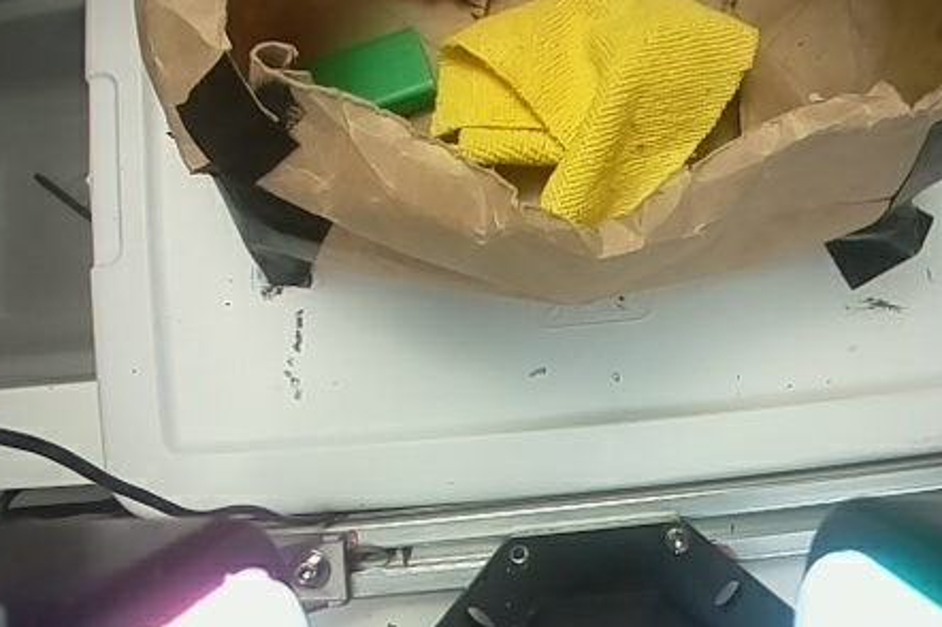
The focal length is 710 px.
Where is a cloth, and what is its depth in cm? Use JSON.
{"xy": [612, 84], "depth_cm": 24.7}
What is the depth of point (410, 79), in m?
0.271
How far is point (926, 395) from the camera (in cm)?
27.8
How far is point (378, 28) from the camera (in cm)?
28.9
